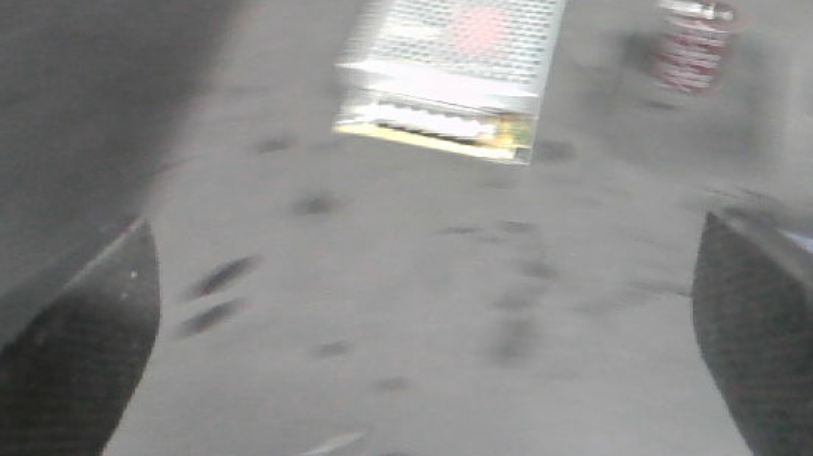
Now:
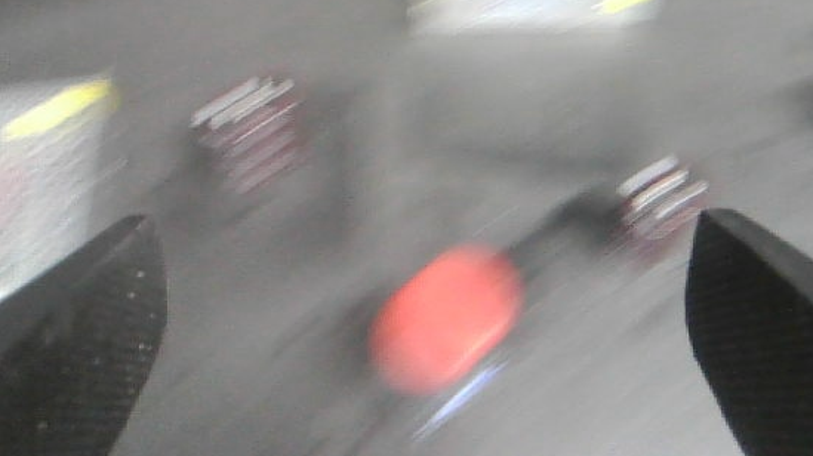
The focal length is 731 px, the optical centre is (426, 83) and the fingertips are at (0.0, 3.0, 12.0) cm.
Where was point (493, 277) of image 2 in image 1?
out of view
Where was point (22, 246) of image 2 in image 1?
[512, 61]
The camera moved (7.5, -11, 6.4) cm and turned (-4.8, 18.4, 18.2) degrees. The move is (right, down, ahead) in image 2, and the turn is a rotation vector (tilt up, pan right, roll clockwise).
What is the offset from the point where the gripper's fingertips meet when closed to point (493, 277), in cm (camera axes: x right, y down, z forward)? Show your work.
Same point in image 1: out of view, so can't triangulate
Depth by eye: about 27.8 cm
Right of the camera = (x - centre x) * depth / focal length = (493 - 426) * 27.8 / 731 = 2.5 cm
Down from the camera = (y - centre y) * depth / focal length = (277 - 83) * 27.8 / 731 = 7.4 cm
Offset = (right, down, depth) - fingertips = (2.5, 7.4, 27.8) - (0.0, 3.0, 12.0) = (2.5, 4.4, 15.8) cm
Between the fingers? no
